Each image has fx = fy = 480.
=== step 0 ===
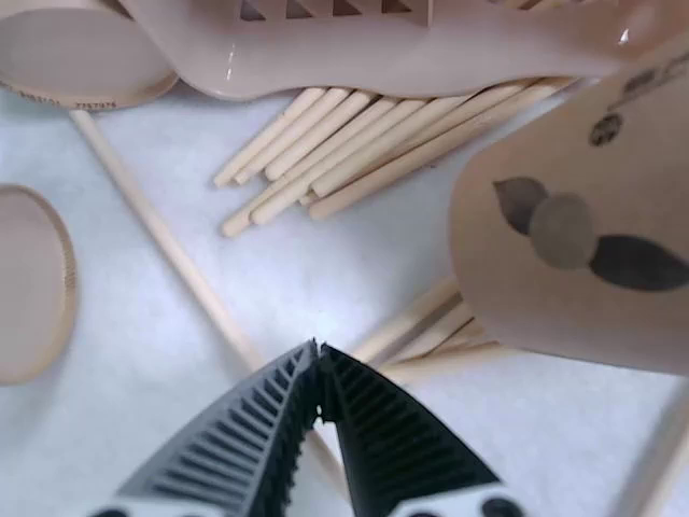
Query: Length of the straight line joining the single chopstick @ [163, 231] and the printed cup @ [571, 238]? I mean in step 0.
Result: Approximately 12.3 centimetres.
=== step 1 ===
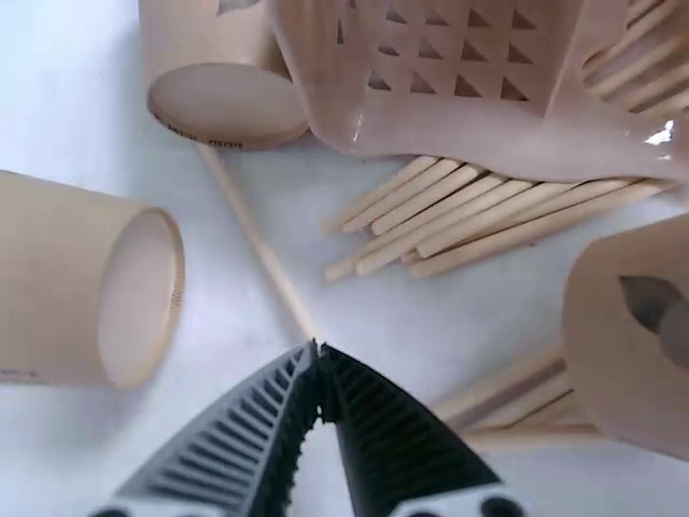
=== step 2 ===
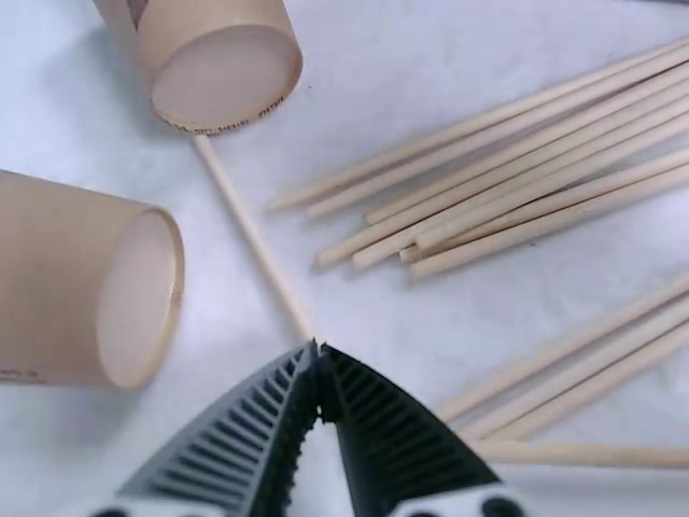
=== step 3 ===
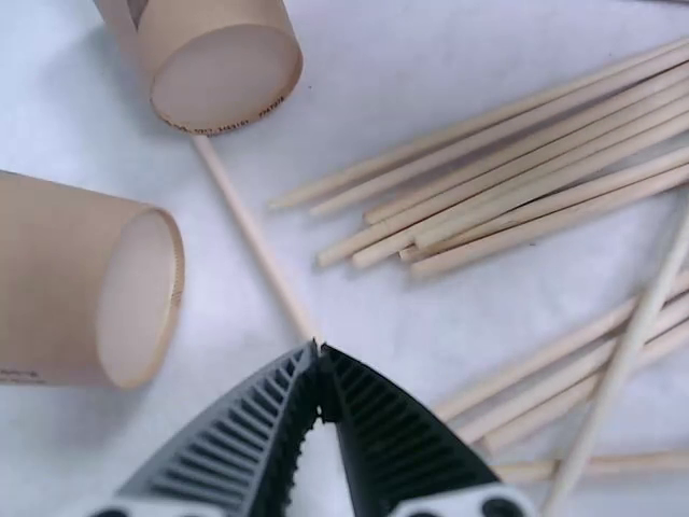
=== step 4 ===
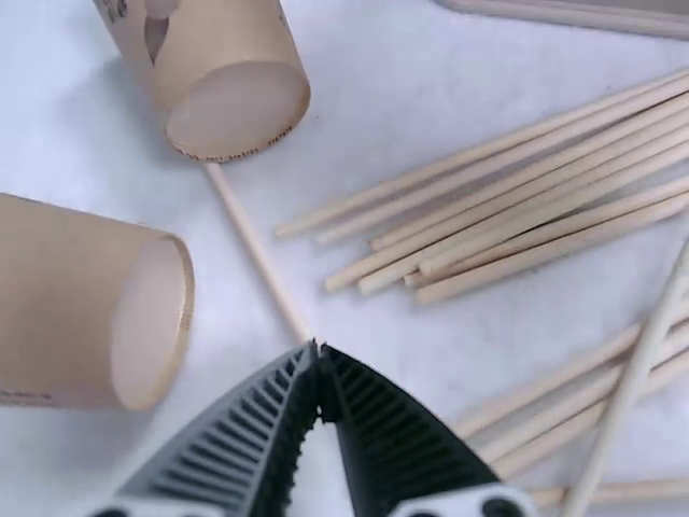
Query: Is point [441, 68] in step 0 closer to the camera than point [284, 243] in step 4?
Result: Yes.
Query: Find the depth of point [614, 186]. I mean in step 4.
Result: Approximately 16.5 centimetres.
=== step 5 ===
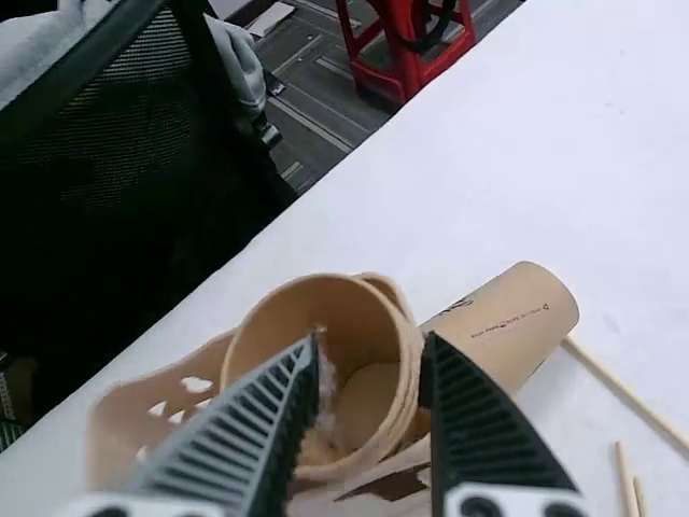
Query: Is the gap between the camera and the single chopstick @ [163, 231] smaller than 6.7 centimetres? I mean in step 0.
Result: No.
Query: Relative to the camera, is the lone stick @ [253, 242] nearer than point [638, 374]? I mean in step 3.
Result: No.
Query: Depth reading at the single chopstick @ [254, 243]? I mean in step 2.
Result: Approximately 17.2 centimetres.
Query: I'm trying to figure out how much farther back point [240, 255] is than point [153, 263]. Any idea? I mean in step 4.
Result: Approximately 3.8 centimetres.
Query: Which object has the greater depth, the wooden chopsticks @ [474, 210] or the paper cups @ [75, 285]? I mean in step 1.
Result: The wooden chopsticks.
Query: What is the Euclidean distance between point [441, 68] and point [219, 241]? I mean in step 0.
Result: Approximately 8.9 centimetres.
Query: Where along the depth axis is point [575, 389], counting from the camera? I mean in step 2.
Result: Approximately 14.2 centimetres.
